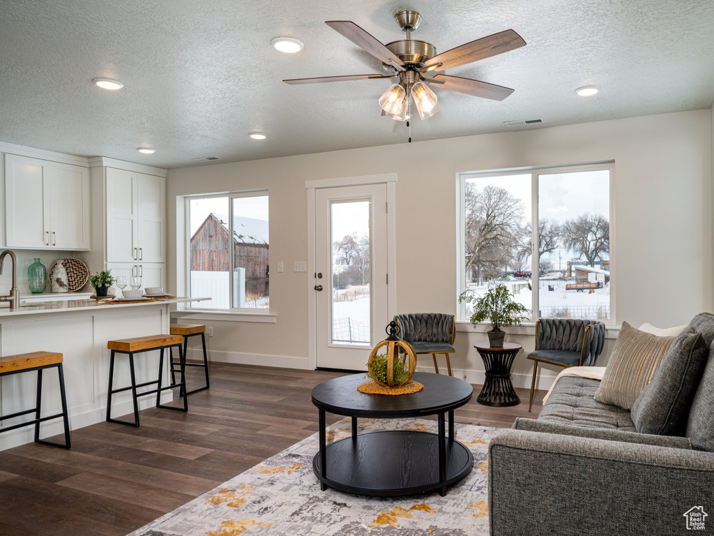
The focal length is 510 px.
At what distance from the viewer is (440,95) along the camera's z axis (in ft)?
12.6

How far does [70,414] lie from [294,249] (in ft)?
9.57

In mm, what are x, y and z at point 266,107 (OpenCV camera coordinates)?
(-728, -1286, 4078)

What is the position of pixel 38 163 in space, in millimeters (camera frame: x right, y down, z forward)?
(-3438, -1123, 5492)

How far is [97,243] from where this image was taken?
598cm

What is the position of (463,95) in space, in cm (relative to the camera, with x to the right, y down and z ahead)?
(79, -128, 378)

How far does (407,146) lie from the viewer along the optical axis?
17.6 ft

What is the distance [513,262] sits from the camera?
507 cm

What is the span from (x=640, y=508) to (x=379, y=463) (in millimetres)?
1608

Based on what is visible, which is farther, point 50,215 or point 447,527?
point 50,215

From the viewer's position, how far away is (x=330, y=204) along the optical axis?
577 cm

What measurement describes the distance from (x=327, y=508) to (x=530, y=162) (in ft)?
12.2

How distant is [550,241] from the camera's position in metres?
4.92

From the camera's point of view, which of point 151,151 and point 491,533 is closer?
point 491,533

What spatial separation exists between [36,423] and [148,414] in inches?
35.1

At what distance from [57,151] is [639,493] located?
6.15 m

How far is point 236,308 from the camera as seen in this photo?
644 cm

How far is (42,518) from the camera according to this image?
2.38 meters

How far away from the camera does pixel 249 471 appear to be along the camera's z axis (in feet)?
9.53

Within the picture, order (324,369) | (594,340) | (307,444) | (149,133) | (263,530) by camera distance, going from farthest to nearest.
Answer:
(324,369) > (149,133) > (594,340) > (307,444) > (263,530)

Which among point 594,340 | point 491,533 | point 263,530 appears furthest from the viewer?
point 594,340

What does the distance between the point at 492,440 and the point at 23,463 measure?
2.95m

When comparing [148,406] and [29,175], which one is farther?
[29,175]
